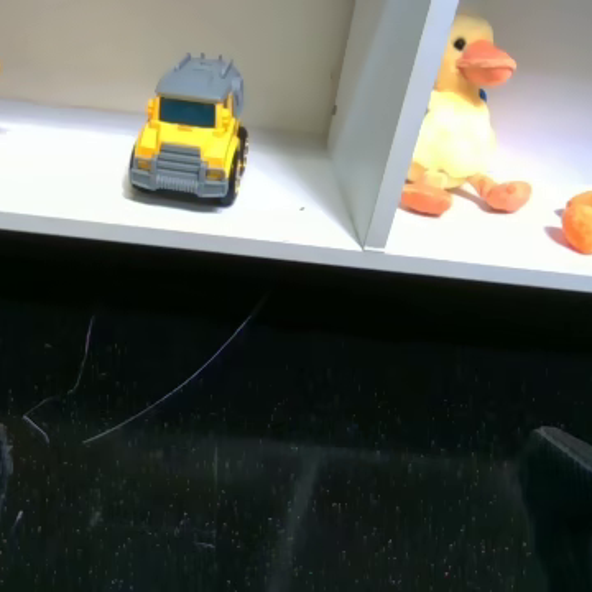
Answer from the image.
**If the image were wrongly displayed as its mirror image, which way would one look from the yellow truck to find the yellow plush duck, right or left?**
Left

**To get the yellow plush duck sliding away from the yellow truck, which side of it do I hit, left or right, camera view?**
Left

